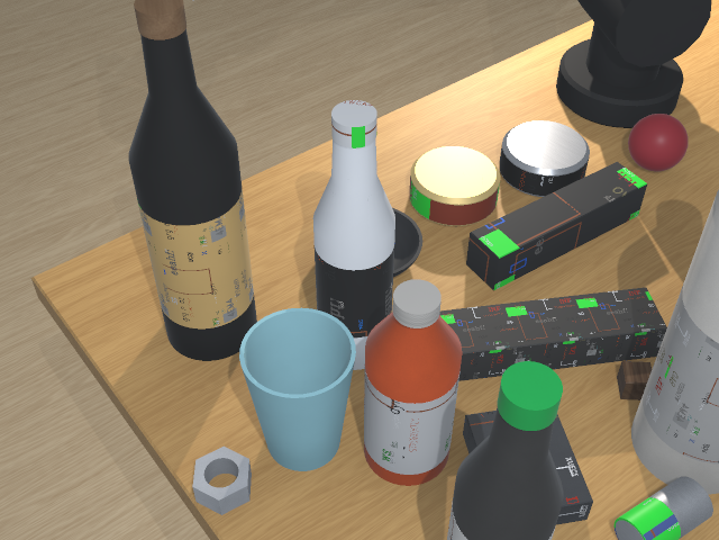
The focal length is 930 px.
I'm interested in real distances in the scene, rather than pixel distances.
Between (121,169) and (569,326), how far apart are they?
1.667 metres

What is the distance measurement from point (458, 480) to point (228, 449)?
218 millimetres

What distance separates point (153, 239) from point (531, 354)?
1.003 feet

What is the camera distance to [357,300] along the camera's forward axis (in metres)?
0.692

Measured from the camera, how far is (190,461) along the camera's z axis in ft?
2.262

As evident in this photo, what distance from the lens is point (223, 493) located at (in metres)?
0.648

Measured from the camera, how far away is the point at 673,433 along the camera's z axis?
0.643m

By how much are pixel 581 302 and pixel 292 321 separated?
248 millimetres

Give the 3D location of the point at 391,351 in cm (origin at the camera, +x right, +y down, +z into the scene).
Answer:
(2.0, 5.2, 59.2)

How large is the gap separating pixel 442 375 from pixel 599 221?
319 mm

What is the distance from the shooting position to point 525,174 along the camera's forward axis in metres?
0.885

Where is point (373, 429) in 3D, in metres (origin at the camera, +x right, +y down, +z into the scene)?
(0.010, 0.111, 0.647)

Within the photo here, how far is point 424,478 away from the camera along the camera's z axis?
67.3cm

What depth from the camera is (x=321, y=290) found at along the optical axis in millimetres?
703

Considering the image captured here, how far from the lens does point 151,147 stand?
2.029ft

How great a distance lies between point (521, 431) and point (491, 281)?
362 mm

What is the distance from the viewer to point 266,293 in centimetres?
81.0

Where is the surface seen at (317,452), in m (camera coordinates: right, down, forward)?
(-0.030, 0.131, 0.666)
